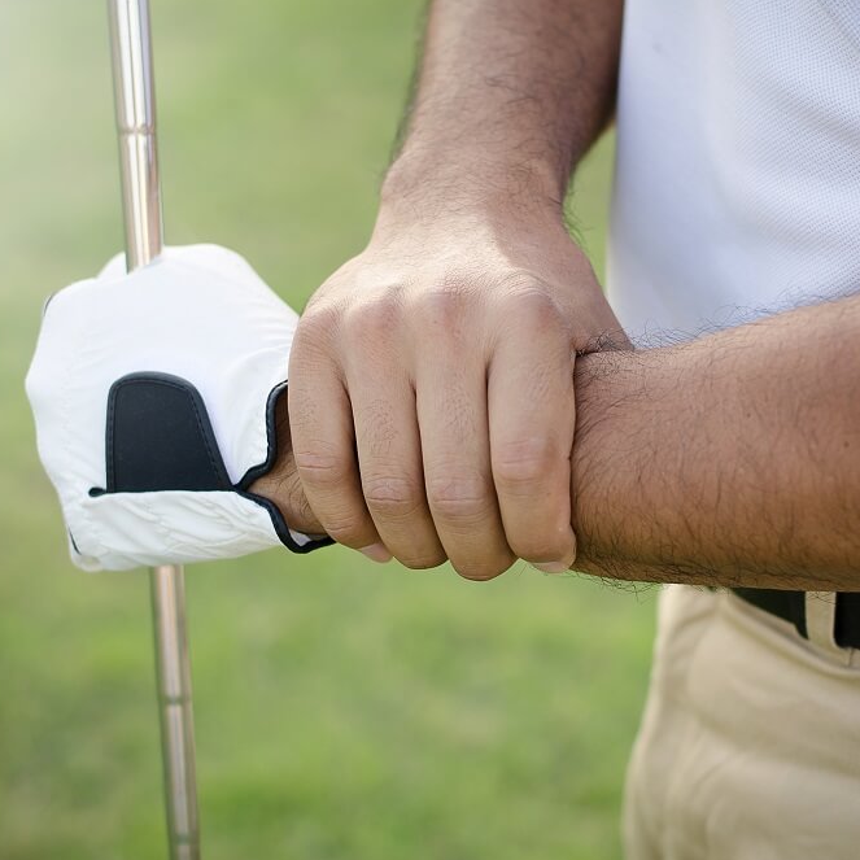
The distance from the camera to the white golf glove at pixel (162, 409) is 70.3 centimetres.
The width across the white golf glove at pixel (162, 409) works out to 10.5 centimetres.
